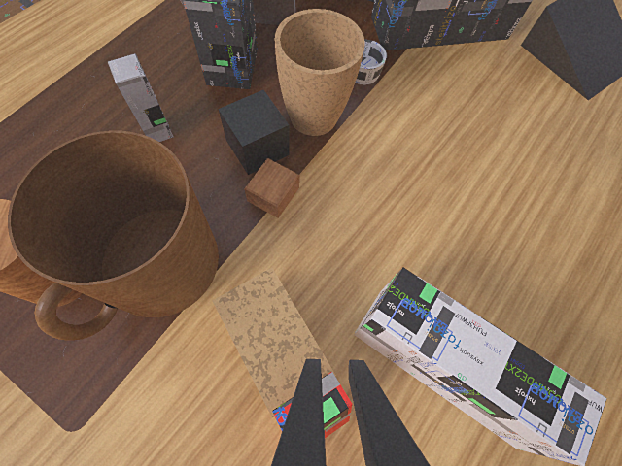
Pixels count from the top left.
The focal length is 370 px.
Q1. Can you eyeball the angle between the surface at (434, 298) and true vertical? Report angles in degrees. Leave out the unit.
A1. 90

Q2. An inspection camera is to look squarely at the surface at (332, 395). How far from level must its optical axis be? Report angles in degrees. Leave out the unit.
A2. 78

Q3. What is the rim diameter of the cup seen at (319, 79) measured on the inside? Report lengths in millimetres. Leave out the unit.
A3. 64

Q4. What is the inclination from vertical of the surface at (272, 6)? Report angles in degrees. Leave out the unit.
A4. 23

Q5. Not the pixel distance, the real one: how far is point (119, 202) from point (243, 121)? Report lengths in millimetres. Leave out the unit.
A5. 121

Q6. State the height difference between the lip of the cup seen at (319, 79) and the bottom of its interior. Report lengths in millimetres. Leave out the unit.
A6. 86

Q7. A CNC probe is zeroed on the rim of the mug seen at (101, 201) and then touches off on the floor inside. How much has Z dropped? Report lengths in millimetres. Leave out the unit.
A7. 105

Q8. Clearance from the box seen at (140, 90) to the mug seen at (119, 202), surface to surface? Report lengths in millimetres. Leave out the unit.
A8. 70

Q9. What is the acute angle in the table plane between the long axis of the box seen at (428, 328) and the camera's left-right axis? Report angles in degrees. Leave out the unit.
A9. 35

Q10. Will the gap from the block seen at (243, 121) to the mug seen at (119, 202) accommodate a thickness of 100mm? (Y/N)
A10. N

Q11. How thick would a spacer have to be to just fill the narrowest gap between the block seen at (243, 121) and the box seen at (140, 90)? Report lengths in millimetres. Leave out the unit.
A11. 51

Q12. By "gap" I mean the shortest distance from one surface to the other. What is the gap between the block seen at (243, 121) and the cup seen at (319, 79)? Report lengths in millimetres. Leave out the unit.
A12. 12

